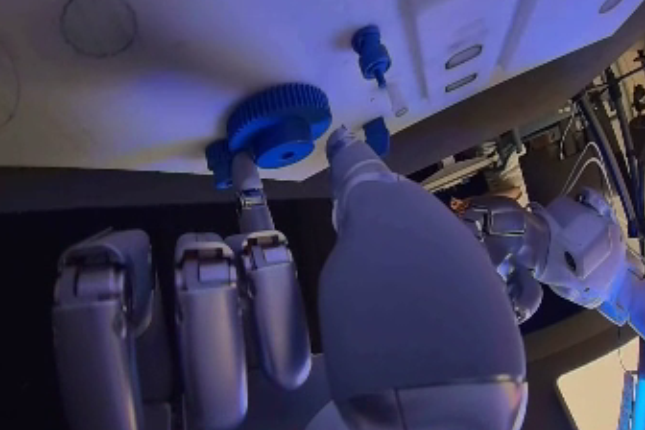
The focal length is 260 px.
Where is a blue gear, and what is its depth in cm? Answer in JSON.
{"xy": [281, 127], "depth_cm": 12.7}
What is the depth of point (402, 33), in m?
0.108
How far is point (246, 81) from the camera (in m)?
0.106
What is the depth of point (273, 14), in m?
0.078
